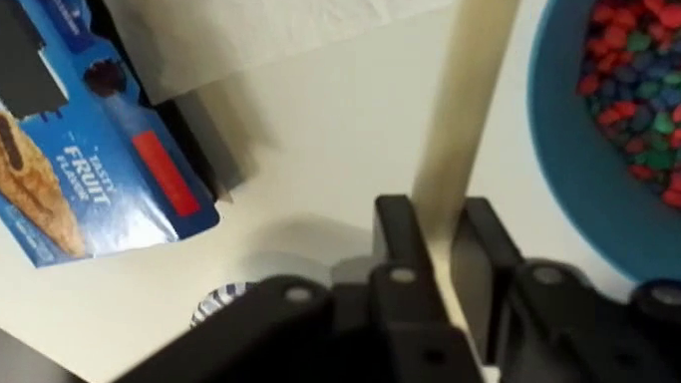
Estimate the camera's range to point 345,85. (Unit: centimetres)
35.0 centimetres
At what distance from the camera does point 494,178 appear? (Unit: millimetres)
346 millimetres
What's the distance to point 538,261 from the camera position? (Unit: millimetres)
137 millimetres
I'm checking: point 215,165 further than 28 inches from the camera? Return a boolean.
false
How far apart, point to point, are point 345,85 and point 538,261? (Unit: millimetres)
225 millimetres
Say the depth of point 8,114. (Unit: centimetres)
39.6 centimetres
